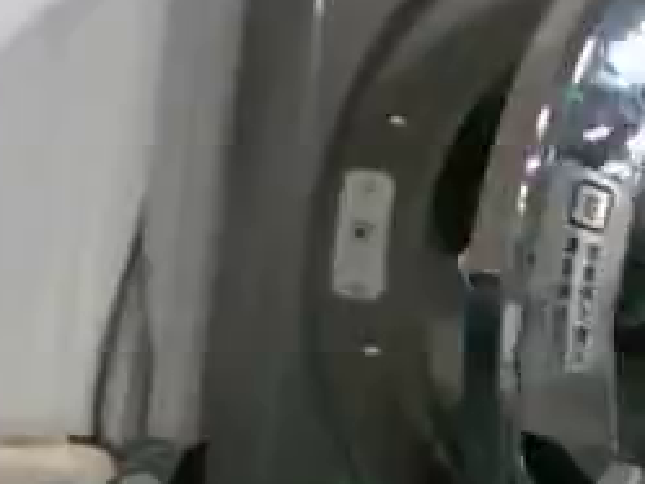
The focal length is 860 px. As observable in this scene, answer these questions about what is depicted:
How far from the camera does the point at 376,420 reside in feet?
1.836

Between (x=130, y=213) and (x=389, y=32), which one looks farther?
(x=130, y=213)

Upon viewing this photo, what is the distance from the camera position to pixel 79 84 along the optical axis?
0.990m

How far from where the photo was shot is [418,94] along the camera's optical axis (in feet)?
1.805

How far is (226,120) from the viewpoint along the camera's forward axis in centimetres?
52.9

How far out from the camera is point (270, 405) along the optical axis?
538 mm

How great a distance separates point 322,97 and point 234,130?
2.34 inches

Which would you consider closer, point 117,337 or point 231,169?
point 231,169

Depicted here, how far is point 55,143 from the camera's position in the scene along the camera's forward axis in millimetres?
980

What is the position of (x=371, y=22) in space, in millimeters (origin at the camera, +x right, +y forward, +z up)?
(31, 541, 138)

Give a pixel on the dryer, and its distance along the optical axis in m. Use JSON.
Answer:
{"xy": [286, 161], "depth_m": 0.532}

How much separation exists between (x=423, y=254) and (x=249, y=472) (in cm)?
17.8

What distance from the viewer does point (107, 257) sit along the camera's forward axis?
0.994m

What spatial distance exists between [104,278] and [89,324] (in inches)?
2.21

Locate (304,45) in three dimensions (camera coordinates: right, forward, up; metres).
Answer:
(-0.011, 0.531, 0.121)

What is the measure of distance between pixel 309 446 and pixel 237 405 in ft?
0.186

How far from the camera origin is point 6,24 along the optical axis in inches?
38.21
